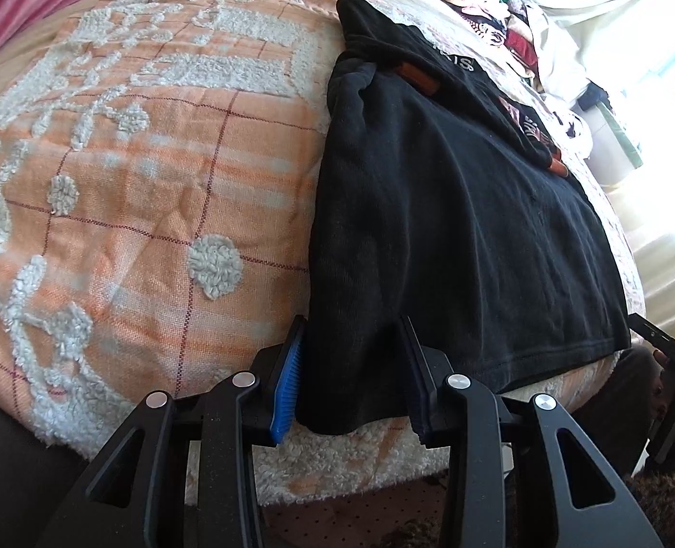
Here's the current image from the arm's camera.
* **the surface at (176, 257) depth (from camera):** 101 millimetres
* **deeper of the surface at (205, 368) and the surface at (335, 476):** the surface at (335, 476)
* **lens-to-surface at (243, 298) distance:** 111 millimetres
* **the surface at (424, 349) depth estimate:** 95 millimetres
